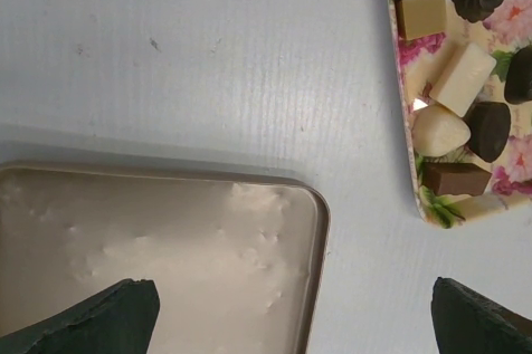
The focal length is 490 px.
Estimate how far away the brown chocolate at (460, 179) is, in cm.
30.9
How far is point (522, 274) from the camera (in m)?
0.359
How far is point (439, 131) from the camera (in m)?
0.279
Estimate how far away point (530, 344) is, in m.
0.091
